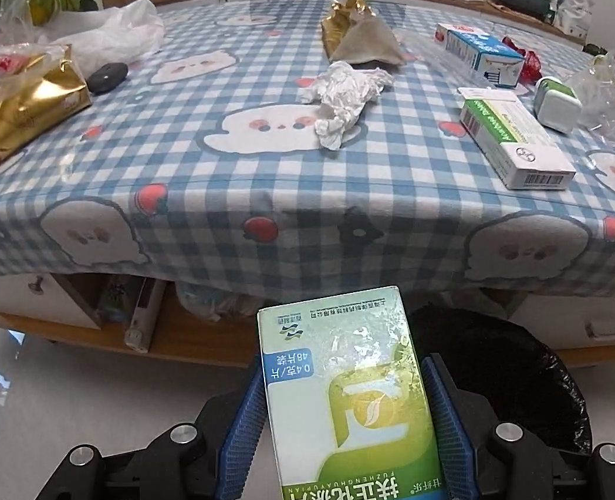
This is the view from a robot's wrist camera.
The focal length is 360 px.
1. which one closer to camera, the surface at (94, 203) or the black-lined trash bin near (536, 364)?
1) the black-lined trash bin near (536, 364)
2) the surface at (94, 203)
2
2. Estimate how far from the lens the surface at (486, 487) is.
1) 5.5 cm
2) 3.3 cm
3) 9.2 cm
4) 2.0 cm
1
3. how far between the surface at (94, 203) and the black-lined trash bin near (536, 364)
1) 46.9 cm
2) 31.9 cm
1
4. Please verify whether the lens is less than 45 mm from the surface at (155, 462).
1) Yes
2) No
2
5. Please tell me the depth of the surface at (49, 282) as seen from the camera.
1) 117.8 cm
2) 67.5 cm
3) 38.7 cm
3
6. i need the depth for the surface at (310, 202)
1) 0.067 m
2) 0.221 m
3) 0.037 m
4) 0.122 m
2
